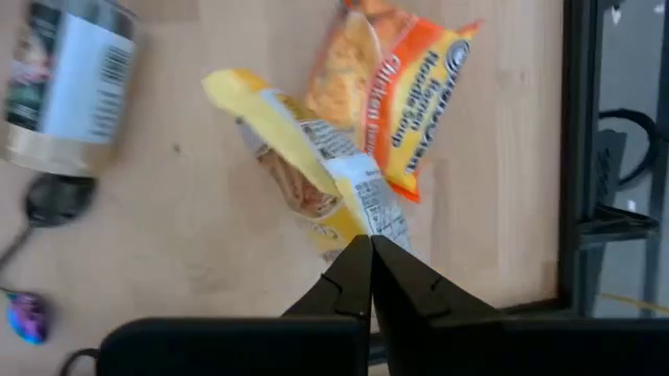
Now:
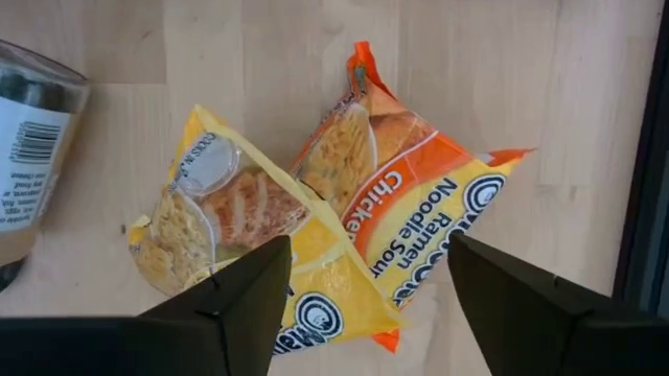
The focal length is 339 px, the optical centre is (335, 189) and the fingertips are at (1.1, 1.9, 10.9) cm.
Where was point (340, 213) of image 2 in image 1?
[363, 98]
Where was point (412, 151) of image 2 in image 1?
[403, 36]
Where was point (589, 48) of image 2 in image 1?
out of view
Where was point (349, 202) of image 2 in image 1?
[367, 86]
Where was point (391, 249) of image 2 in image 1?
[404, 117]
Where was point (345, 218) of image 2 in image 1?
[368, 100]
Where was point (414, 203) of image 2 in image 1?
[412, 76]
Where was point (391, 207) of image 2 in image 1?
[397, 83]
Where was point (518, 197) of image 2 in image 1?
[483, 82]
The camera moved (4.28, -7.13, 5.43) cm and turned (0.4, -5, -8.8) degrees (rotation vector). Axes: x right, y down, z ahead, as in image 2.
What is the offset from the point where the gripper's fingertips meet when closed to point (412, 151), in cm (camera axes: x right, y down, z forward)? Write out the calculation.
Match in image 1: (403, 36)
Lens distortion: small
With the camera's turn undone = (403, 36) rotated by (-0.4, 5, 8.8) degrees = (457, 50)
Parallax in y = 50 − 151 = -101 px
Pixels from centre = 50 − 189 = -139 px
Depth = (focal length × move down − pixels from centre × move ahead) ÷ parallax = (339 × (-7.13) − (-139) × 5.43) ÷ (-101) = (-2417.07 − (-754.77)) ÷ (-101) = -1662.3 ÷ (-101) = 16.5 cm
Right of the camera = (x − centre x) × depth ÷ focal length = (412 − 335) × 16.5 ÷ 339 = 3.7 cm
Down from the camera = (y − centre y) × depth ÷ focal length = (151 − 189) × 16.5 ÷ 339 = -1.8 cm
Offset = (right, down, depth) − fingertips = (3.7, -1.8, 16.5) − (1.1, 1.9, 10.9) = (2.6, -3.7, 5.6) cm
If I closed now, would that point be between the fingertips? no
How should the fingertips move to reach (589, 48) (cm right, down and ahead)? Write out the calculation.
Match in image 1: out of view, so can't triangulate
Estimated depth ≈ 20.3 cm
Right of the camera ≈ 15.4 cm
Down from the camera ≈ -8.6 cm
Offset = (right, down, depth) − fingertips = (15.4, -8.6, 20.3) − (1.1, 1.9, 10.9) = (14.3, -10.5, 9.4) cm
If I closed now, would that point be between the fingertips? no
